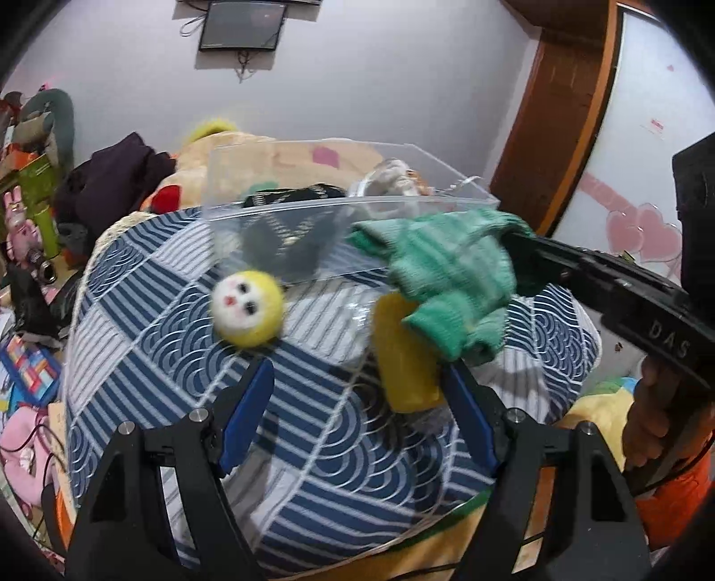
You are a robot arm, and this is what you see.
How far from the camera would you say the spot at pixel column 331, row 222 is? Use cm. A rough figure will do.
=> Somewhere near 18 cm.
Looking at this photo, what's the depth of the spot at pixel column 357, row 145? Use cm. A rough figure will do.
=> I'd say 31 cm.
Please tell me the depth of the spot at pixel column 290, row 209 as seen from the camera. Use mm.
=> The camera is 162 mm from the spot at pixel column 290, row 209.
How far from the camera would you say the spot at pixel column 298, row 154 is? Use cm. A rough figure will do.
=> 28 cm from the camera.
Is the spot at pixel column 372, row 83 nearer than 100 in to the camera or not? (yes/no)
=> Yes.
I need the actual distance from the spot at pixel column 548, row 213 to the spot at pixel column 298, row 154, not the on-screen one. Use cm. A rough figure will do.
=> I'd say 137 cm.
